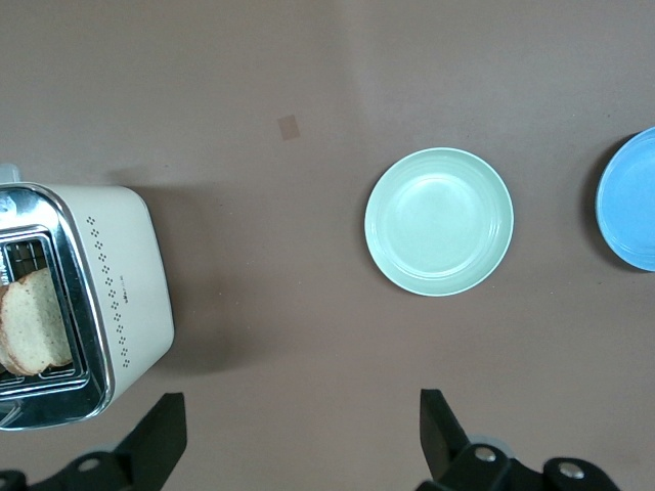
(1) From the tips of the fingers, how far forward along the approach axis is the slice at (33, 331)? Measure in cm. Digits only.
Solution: 21.7
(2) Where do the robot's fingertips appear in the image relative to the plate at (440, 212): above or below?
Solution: below
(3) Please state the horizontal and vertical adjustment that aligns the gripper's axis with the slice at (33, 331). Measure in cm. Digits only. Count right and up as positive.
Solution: -28.1, -3.7
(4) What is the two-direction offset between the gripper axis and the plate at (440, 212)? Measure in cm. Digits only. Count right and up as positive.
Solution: 16.0, 8.0
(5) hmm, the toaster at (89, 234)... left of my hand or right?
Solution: left
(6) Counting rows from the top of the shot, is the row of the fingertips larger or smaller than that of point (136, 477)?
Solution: smaller
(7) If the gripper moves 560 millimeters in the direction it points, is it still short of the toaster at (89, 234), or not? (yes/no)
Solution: no
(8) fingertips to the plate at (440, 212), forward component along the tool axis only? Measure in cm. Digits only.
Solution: 38.6
